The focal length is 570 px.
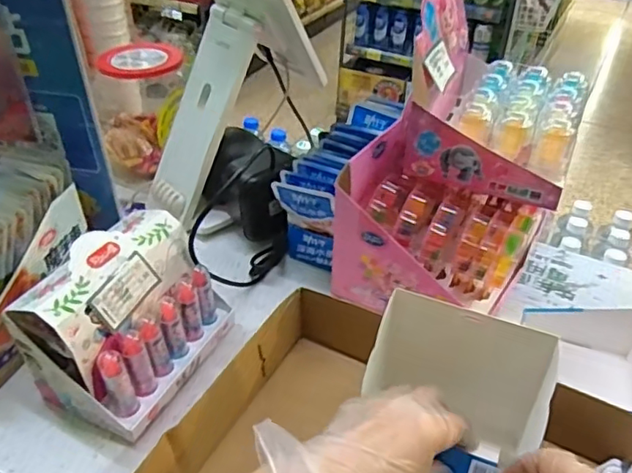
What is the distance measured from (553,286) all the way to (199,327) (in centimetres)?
37.6

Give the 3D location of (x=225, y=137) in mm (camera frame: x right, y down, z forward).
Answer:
(-104, -116, 660)

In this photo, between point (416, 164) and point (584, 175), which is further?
point (584, 175)

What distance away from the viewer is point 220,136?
2.141 feet

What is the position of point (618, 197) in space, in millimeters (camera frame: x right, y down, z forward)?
(1138, -149, 2135)

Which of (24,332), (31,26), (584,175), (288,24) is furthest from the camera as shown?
(584,175)

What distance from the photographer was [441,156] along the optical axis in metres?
0.512

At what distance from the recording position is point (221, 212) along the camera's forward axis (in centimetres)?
68.4

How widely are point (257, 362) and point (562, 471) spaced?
0.825ft

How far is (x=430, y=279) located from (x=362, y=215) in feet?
0.280

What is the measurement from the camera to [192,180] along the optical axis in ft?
2.174

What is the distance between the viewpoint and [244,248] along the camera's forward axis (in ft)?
2.165

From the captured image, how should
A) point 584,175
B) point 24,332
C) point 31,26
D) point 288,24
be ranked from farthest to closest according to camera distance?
point 584,175 → point 288,24 → point 31,26 → point 24,332

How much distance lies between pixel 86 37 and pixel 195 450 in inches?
22.88

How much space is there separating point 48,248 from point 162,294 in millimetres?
116

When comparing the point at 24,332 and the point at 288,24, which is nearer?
the point at 24,332

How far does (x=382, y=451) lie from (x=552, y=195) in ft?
0.911

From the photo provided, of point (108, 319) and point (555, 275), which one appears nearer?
point (108, 319)

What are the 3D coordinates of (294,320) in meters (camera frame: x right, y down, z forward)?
(-0.020, 0.077, 0.517)

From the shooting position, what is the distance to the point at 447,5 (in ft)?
1.711

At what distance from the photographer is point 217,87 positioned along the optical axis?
64.4cm

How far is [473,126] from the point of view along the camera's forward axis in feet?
1.639

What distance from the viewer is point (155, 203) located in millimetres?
706
